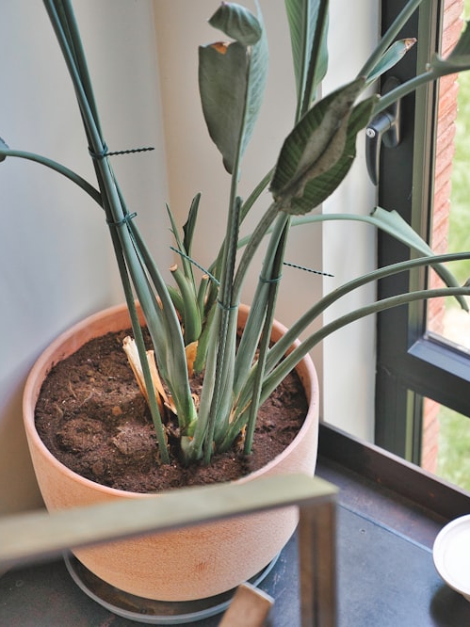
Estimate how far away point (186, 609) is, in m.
1.18
